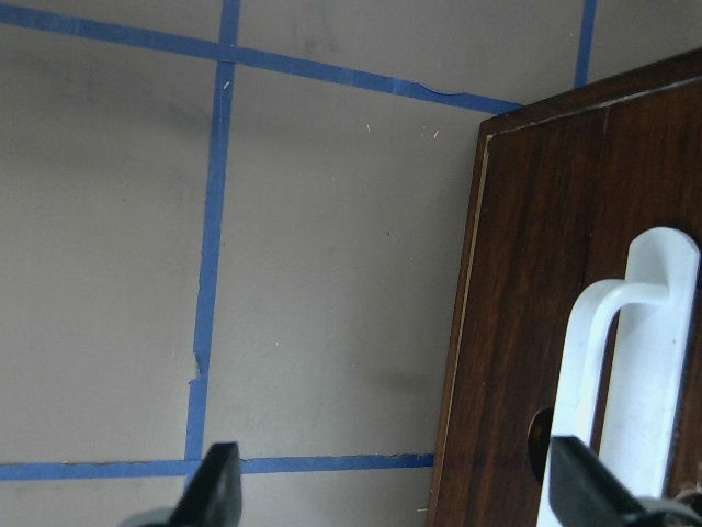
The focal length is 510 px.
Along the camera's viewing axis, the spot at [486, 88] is 0.34 m out.
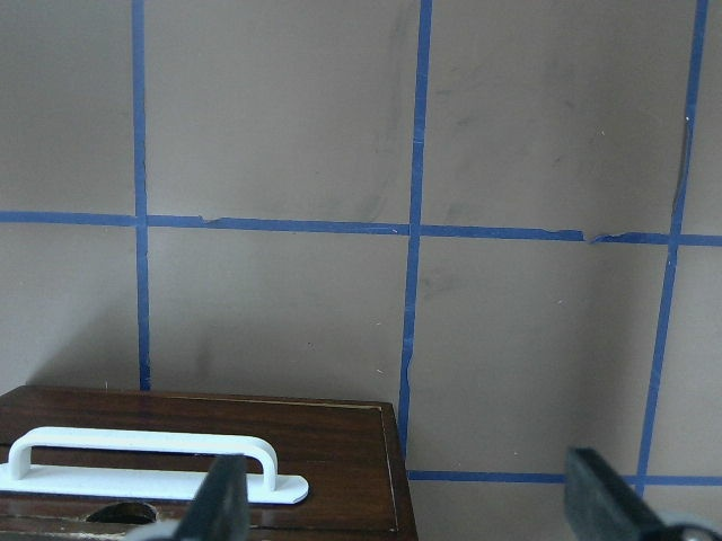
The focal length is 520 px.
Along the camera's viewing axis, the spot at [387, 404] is 0.50 m out.
